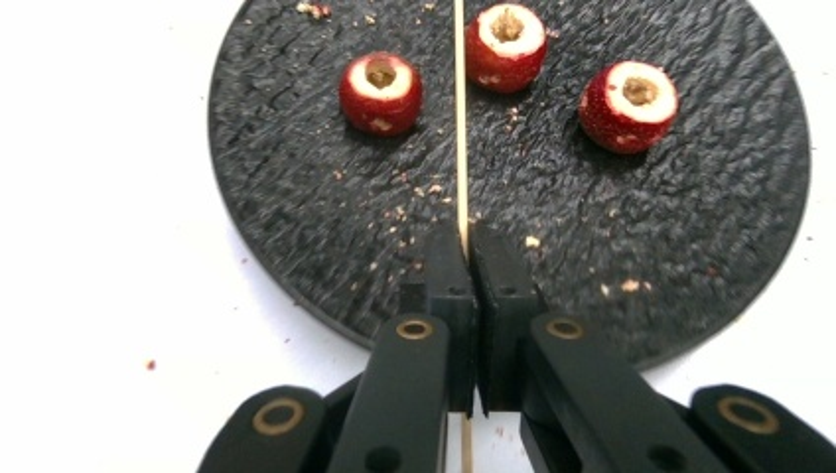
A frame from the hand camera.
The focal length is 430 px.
- the cored red fruit z-depth: 14.3 centimetres
- gripper opening for the cored red fruit: 2.8 centimetres
- the black plate depth estimate: 13.4 centimetres
